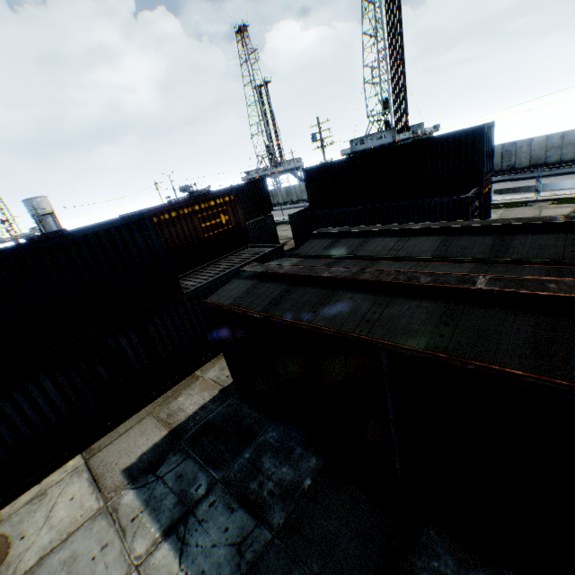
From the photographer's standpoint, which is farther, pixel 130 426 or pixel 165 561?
pixel 130 426

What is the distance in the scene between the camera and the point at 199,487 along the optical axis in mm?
6703

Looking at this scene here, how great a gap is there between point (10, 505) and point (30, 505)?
663 mm

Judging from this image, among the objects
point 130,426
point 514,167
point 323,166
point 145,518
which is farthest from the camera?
point 514,167

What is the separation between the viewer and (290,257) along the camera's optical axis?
998 centimetres

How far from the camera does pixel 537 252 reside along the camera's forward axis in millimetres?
5727

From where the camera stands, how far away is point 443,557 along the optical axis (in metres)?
4.63

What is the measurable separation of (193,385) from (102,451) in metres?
3.05

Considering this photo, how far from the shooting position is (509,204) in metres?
21.9

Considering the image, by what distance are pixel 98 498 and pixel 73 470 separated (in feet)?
5.46

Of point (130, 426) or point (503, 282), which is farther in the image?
point (130, 426)

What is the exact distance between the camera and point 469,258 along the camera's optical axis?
20.8 ft

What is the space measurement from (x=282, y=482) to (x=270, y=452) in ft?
2.75

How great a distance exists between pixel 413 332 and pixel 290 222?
19.2 m

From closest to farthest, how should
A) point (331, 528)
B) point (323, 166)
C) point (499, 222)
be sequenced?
point (331, 528) → point (499, 222) → point (323, 166)

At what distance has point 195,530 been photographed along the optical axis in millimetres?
5871

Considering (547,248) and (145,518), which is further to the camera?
(145,518)

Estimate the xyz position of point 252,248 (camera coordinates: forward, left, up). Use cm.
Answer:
(1509, 186, 205)

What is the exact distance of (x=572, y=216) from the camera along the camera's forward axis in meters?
6.23

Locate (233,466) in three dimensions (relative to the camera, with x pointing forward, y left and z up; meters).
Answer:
(6.99, 1.32, -4.36)

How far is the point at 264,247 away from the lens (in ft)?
48.0

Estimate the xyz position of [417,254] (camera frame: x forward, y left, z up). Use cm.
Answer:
(719, -325, 82)

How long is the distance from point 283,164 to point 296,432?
6580cm
